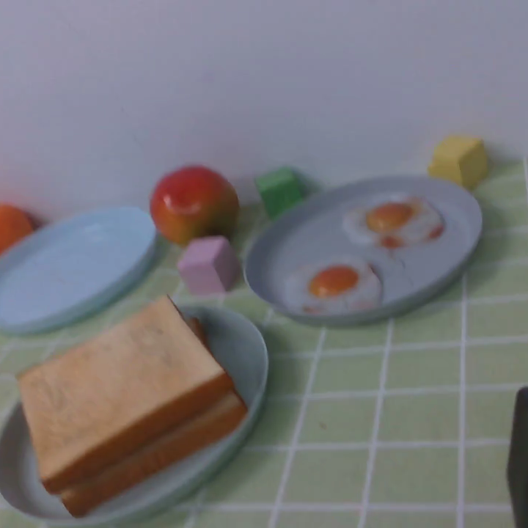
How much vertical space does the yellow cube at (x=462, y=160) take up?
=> 0.034 metres.
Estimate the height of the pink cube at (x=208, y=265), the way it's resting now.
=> 0.034 metres.
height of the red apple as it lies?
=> 0.070 metres.
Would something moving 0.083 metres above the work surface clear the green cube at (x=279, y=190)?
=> Yes.
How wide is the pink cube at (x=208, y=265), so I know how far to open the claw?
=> 0.046 metres.
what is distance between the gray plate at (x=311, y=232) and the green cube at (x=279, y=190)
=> 0.058 metres.
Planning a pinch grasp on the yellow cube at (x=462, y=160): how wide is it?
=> 0.047 metres.
